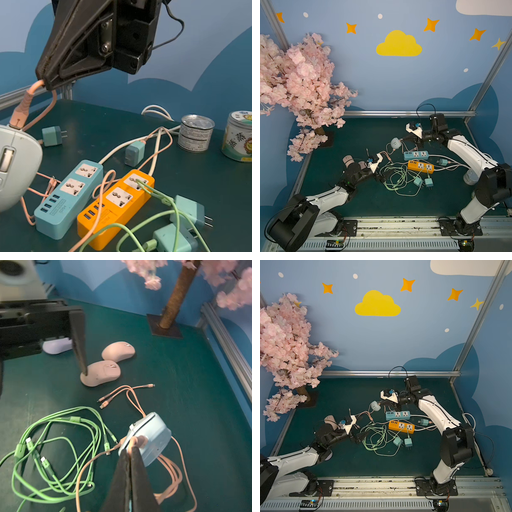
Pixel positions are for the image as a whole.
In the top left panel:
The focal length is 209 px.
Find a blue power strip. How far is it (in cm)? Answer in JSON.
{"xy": [61, 211], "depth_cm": 30.5}
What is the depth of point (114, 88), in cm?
74.2
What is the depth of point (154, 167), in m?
0.417
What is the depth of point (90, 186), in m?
0.356
